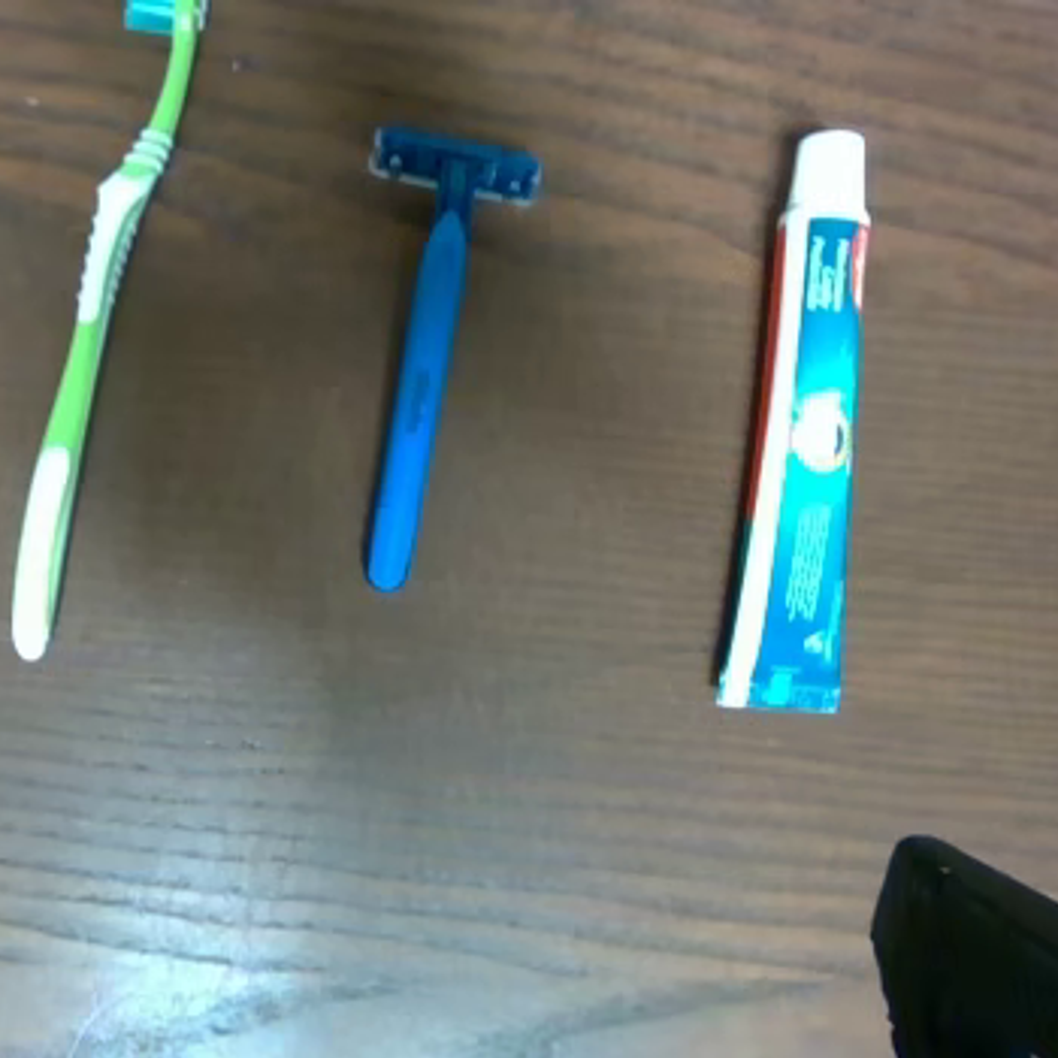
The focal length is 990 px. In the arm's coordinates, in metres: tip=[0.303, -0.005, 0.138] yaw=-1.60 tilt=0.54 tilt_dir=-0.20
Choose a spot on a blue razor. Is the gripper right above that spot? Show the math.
Blue razor: at (457, 167)
Where the gripper would land: (320, 730)
Error right in the image ≈ 0.030 m
Error up in the image ≈ 0.137 m
Image right, in the arm's axes = (cos(yaw), sin(yaw)) = (cos(-1.60), sin(-1.60)) = (-0.029, -1.000)
Image up, in the arm's axes = (-sin(yaw), cos(yaw)) = (1.000, -0.029)
Move = error right × image right + error up × image up = 0.030 × (-0.029, -1.000) + 0.137 × (1.000, -0.029) = (0.136, -0.034) m
Target = tip + move = (0.303, -0.005) + (0.136, -0.034) = (0.439, -0.039) m
Distance to move = √(0.136² + (-0.034)²) = 0.140 m
Lined up (within 0.02 m)? 0.140 ≥ 0.02, so no
